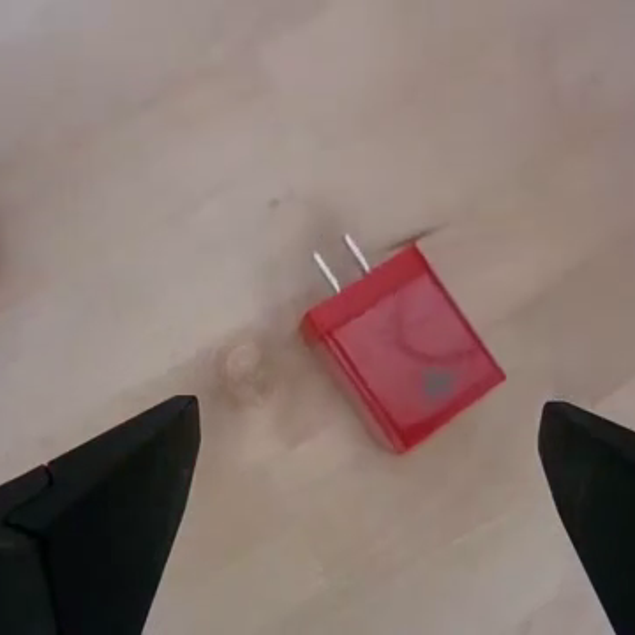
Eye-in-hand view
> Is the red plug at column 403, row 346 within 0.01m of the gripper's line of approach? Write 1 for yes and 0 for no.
0
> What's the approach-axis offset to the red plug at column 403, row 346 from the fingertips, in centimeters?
7.5cm more.
